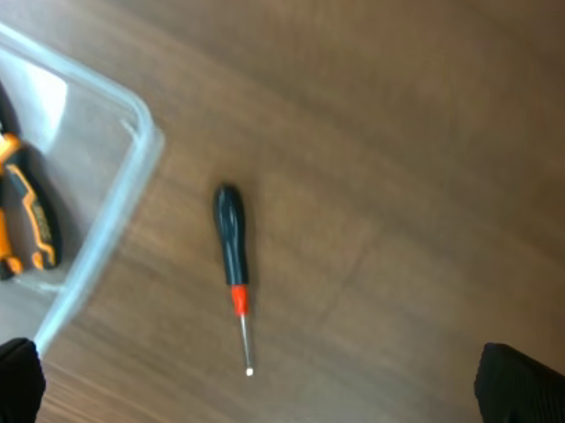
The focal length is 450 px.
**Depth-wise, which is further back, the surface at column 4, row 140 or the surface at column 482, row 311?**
The surface at column 482, row 311

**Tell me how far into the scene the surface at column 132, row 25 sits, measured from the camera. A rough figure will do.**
Approx. 33 cm

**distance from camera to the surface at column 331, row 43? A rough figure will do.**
Approx. 34 cm

